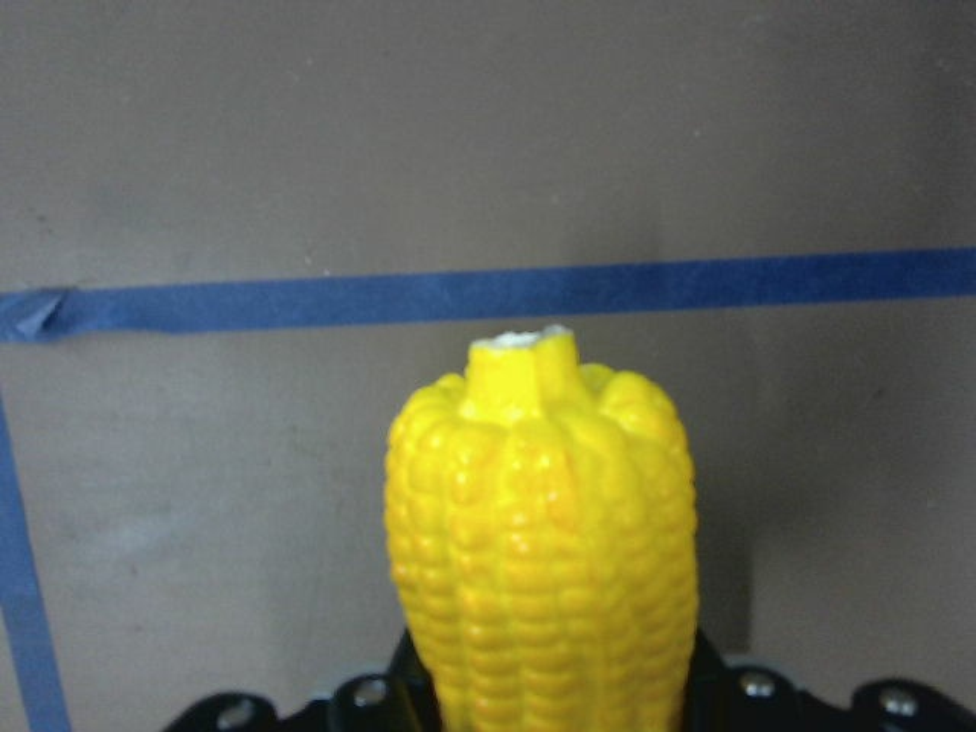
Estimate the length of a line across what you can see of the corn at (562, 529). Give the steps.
True span ≈ 4.7 cm
Opposite edges: (388, 529), (694, 529)
Span in the image = 694 − 388 = 306 px
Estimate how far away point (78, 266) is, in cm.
14.2
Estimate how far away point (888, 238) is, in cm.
14.3
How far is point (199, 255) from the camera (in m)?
0.14
